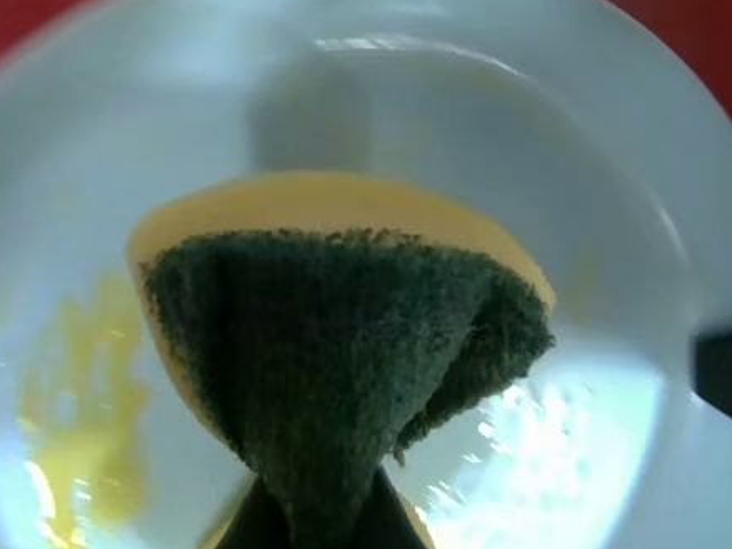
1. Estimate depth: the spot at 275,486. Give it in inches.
2.8
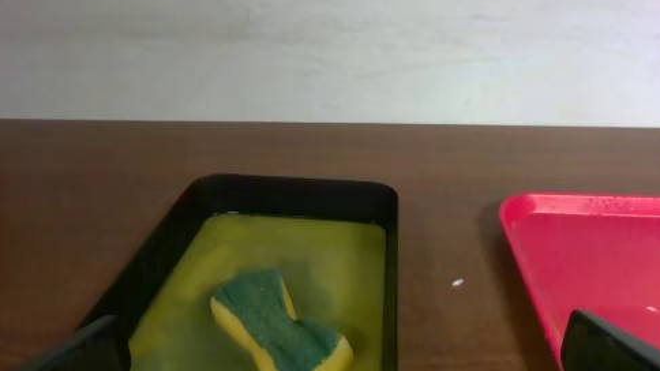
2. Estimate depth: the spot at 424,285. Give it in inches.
13.6
